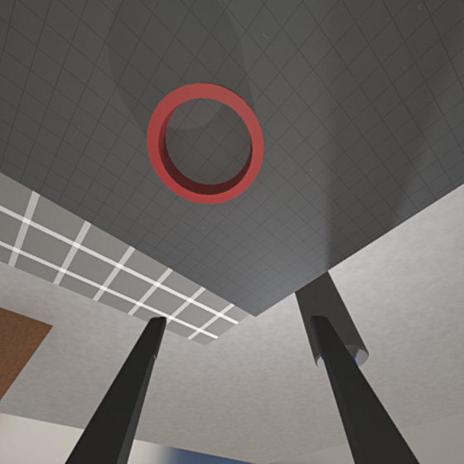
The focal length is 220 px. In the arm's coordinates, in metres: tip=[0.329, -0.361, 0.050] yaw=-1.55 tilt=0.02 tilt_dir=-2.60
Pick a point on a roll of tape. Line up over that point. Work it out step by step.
Roll of tape: pixel (165, 160)
Going straight down, the gripper lands at: (234, 199)
Error right in the picture ~ -0.059 m
Error up in the picture ~ 0.046 m
Picture right, in the arm's axes = (cos(yaw), sin(yaw)) = (cos(-1.55), sin(-1.55)) = (0.021, -1.000)
Picture up, in the arm's axes = (-sin(yaw), cos(yaw)) = (1.000, 0.021)
Move = error right * picture right + error up * picture up = -0.059 * (0.021, -1.000) + 0.046 * (1.000, 0.021) = (0.045, 0.060) m
New position = tip + move = (0.329, -0.361) + (0.045, 0.060) = (0.374, -0.301) m
Length of the move = sqrt(0.045**2 + 0.060**2) = 0.075 m
Lined up to begin with (within 0.02 m)? 0.075 >= 0.02, so no
